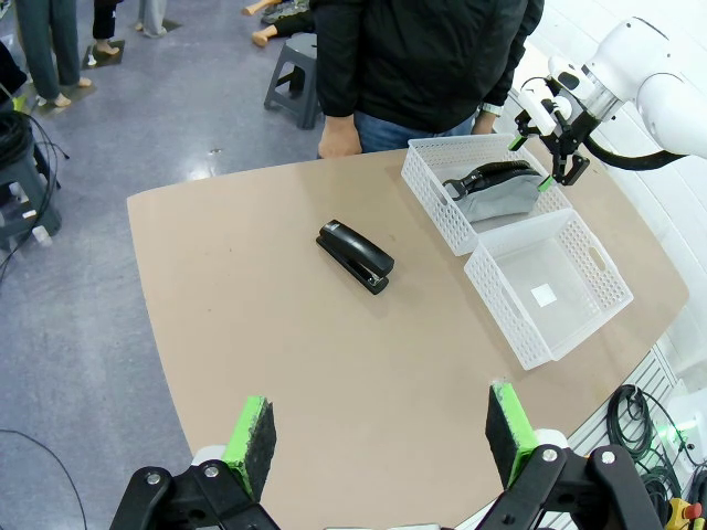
**Question:** Checking: how far is the spot at [63, 294] from my camera right now?
**Answer:** The camera sees the spot at [63, 294] at a depth of 50.3 in.

**Question:** Checking: how far is the spot at [422, 500] from my camera right now?
**Answer:** The camera sees the spot at [422, 500] at a depth of 16.9 in.

**Question:** Checking: how far is the spot at [268, 150] from my camera right now?
**Answer:** The camera sees the spot at [268, 150] at a depth of 75.2 in.

**Question:** Checking: how far is the spot at [126, 401] from my camera right now?
**Answer:** The camera sees the spot at [126, 401] at a depth of 46.3 in.

**Question:** Checking: how far is the spot at [422, 373] from my camera right now?
**Answer:** The camera sees the spot at [422, 373] at a depth of 20.4 in.

